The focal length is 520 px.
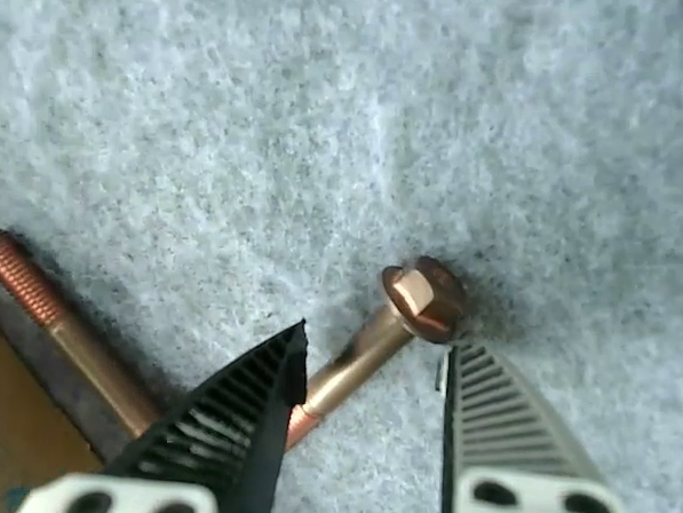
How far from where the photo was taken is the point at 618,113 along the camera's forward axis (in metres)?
0.098

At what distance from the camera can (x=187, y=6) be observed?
0.103 m

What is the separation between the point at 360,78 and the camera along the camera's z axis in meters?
0.103

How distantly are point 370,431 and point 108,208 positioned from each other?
86mm

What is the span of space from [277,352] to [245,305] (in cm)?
1.6

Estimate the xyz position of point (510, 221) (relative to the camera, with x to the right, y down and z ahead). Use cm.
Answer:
(3.5, -0.7, 10.8)

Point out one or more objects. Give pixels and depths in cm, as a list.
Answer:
- copper bolt [395, 321]: 11.5 cm
- counter [310, 96]: 10.6 cm

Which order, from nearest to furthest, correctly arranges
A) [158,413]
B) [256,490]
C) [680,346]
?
1. [256,490]
2. [680,346]
3. [158,413]

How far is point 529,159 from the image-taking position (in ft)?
0.339

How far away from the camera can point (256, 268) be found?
12.3 centimetres

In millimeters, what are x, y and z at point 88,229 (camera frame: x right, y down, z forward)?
(-62, -7, 126)

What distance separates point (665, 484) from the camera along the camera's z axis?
127 mm

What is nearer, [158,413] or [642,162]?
[642,162]

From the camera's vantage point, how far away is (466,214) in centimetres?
10.9

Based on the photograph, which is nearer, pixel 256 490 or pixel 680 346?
pixel 256 490

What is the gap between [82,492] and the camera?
7.4 centimetres

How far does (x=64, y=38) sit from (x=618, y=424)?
5.96 inches

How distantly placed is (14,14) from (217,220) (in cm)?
6.1
